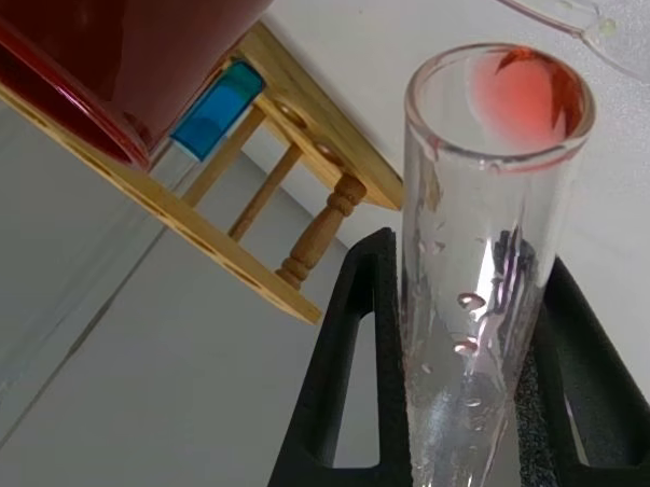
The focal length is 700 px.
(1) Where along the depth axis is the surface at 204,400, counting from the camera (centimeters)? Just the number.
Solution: 59.8
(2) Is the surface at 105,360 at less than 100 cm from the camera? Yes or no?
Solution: Yes
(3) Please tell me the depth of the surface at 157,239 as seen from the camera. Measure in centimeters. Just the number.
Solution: 54.6
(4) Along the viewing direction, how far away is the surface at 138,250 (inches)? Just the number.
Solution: 21.2
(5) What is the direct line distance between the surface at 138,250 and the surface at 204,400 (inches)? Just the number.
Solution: 5.7
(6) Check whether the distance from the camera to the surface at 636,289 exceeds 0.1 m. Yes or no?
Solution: Yes
